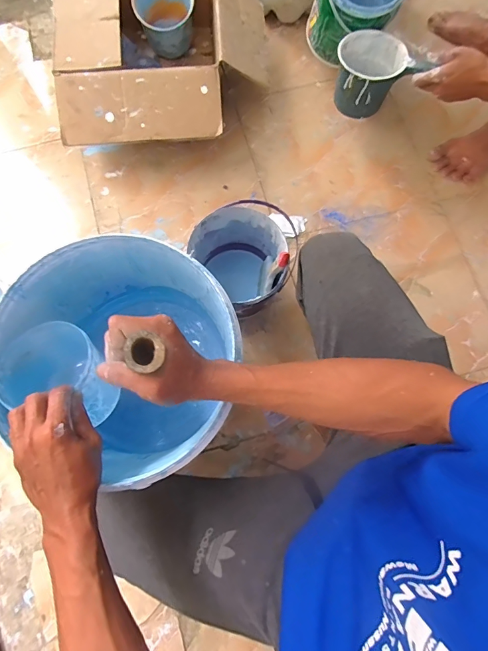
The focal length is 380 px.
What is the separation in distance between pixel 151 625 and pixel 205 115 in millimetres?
1022

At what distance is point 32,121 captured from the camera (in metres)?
0.924

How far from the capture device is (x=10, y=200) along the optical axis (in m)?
0.892

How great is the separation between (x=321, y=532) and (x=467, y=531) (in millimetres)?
217

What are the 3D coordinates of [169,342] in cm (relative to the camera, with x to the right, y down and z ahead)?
(-7.1, 1.6, 35.8)

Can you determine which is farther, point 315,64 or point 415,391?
point 315,64

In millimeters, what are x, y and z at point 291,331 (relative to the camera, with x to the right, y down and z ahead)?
(102, 11, 827)

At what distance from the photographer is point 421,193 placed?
918 millimetres

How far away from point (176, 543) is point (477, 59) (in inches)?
38.64

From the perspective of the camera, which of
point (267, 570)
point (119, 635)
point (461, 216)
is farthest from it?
point (461, 216)

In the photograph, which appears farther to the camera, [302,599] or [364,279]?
[364,279]

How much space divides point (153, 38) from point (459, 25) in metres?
0.826

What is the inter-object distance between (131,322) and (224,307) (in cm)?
14.4

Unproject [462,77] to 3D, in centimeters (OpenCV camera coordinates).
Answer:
(41.4, -47.1, 70.5)

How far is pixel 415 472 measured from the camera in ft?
1.180

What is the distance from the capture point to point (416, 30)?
1.038 metres

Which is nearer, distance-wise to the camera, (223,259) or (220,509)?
(220,509)

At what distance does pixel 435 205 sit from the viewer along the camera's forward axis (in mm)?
912

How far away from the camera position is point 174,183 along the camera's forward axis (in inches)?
37.03

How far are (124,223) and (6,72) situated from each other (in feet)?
1.758

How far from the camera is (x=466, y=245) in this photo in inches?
35.30

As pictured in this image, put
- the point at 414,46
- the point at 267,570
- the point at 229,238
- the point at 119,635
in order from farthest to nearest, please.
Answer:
the point at 414,46 > the point at 229,238 > the point at 267,570 > the point at 119,635

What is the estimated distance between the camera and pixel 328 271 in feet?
1.896
